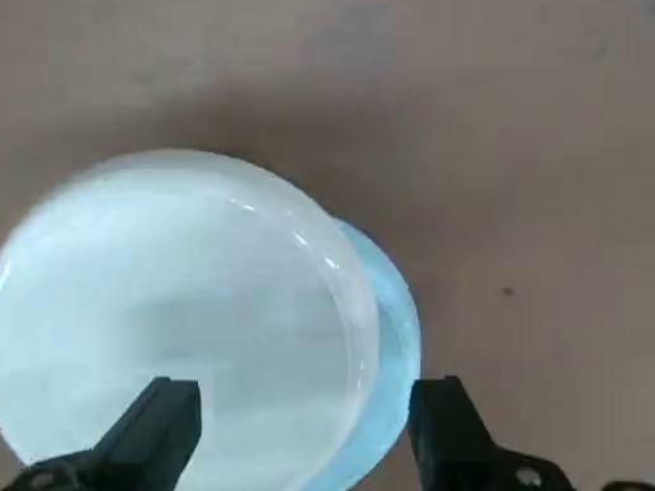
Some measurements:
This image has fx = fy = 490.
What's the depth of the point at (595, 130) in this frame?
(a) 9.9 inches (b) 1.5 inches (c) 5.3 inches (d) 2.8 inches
a
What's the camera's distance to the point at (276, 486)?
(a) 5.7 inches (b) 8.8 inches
b
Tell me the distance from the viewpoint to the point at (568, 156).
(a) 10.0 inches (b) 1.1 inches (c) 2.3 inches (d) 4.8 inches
a
